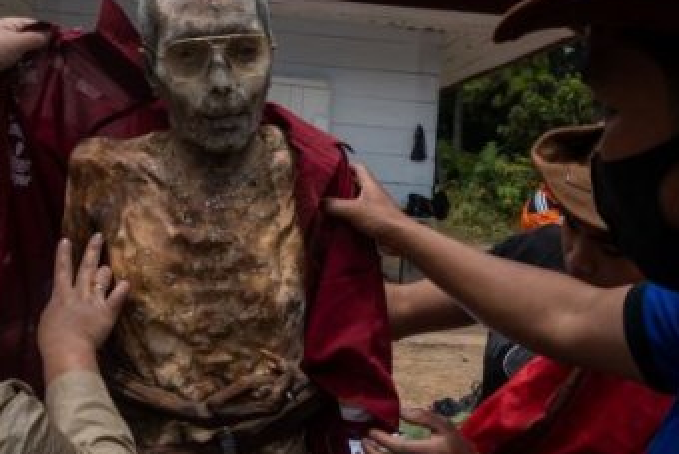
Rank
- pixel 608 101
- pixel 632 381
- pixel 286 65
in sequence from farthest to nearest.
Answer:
1. pixel 286 65
2. pixel 632 381
3. pixel 608 101

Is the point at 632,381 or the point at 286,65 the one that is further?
the point at 286,65

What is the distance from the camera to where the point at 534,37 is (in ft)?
26.2

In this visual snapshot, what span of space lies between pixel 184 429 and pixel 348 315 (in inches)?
16.1

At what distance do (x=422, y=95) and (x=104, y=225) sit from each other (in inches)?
261

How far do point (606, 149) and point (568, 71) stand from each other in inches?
813

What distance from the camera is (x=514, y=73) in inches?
777

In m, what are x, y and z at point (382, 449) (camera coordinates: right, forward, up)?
(0.09, 1.85, -0.45)

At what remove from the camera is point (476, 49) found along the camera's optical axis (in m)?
9.32

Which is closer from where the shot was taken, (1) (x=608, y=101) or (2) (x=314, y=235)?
(1) (x=608, y=101)

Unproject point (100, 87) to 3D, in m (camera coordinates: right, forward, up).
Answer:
(-0.54, 2.04, 0.32)

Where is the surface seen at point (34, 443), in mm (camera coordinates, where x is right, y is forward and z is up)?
(-391, 1163, -276)

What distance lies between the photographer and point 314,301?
193 centimetres

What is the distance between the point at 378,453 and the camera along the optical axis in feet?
6.09

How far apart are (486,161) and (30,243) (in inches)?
638

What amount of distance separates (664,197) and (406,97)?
731 cm

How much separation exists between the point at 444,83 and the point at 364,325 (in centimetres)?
1067

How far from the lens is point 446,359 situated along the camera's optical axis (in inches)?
311

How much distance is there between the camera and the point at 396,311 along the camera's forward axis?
2379mm

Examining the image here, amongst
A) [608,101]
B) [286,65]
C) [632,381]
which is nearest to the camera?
[608,101]

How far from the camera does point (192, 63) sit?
1857 millimetres

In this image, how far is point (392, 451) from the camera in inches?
72.0
